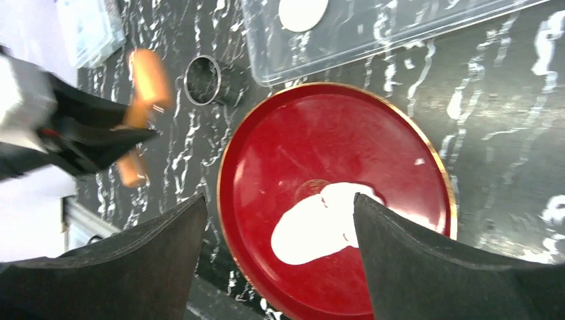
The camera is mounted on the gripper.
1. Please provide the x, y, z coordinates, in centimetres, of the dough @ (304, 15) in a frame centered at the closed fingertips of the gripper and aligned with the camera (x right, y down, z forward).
(3.5, -20.1, 20.8)
